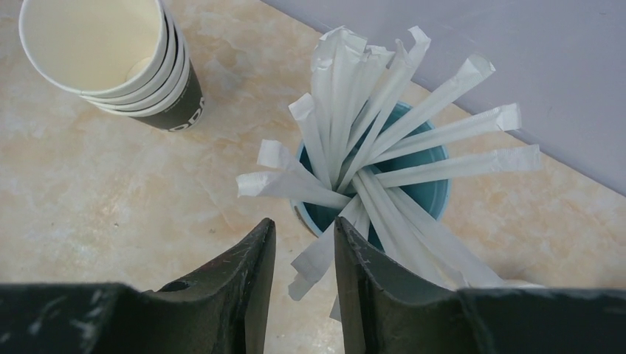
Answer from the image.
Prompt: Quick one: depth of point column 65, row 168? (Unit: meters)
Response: Looks like 0.338 metres.

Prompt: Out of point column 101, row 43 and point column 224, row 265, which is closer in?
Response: Point column 224, row 265 is the nearer one.

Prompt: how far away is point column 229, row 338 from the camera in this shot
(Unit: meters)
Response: About 0.062 metres from the camera.

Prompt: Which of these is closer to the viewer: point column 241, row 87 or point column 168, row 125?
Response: That would be point column 168, row 125.

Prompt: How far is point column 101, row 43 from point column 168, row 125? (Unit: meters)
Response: That's roughly 0.085 metres.

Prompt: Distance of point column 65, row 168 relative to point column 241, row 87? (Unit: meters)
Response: Roughly 0.208 metres in a straight line.

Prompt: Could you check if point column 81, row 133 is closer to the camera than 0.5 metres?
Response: yes

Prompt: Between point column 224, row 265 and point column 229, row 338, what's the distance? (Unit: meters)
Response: roughly 0.029 metres

